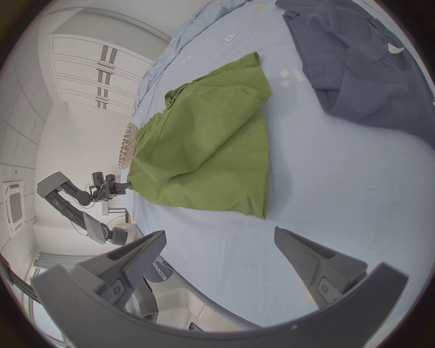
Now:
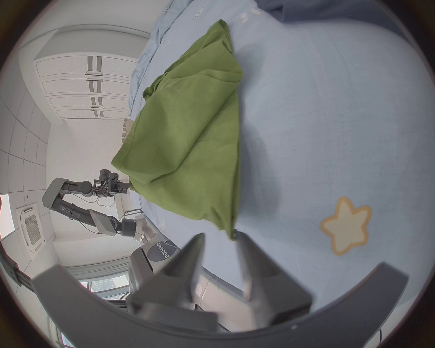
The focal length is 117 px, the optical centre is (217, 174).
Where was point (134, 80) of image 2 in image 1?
[144, 83]
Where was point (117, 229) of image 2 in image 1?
[108, 238]
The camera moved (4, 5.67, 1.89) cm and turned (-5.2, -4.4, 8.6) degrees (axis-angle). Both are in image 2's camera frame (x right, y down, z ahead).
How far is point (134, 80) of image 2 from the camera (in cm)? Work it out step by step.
Same point in image 1: (144, 83)
Lens distortion: too large to triangulate
Estimated depth ≈ 66.9 cm
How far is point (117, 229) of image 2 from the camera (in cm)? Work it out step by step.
Same point in image 1: (108, 238)
Lens distortion: too large to triangulate
Estimated depth ≈ 36.2 cm
